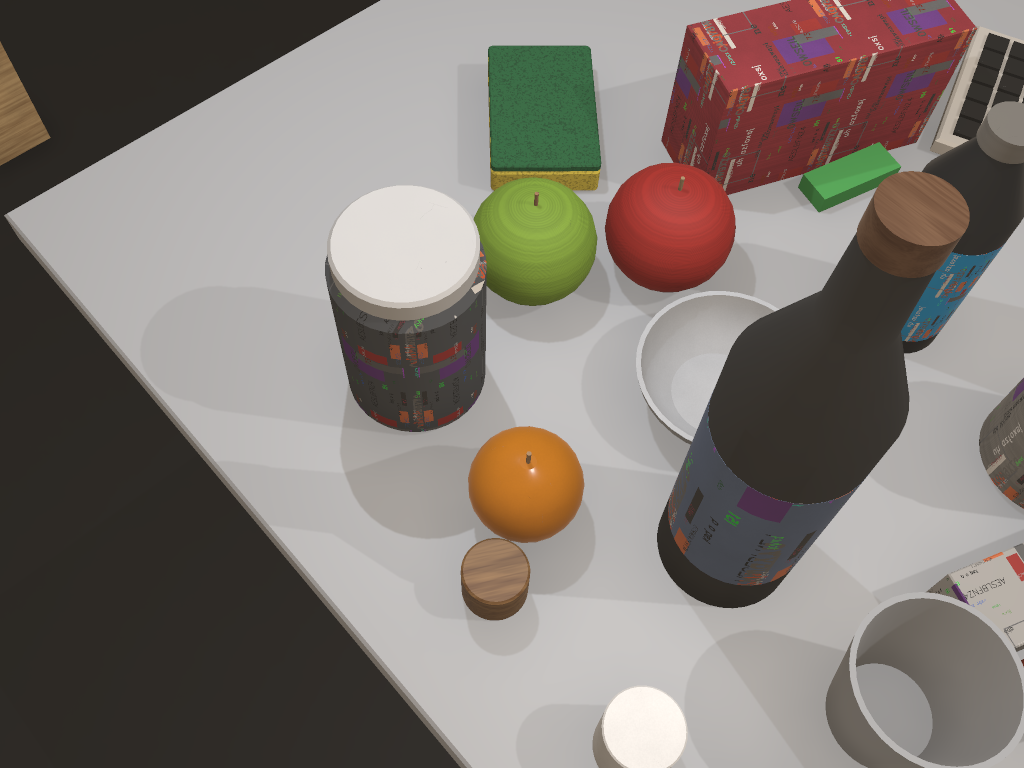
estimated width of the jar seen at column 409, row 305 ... 8 cm
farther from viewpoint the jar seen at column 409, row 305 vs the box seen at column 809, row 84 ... the box
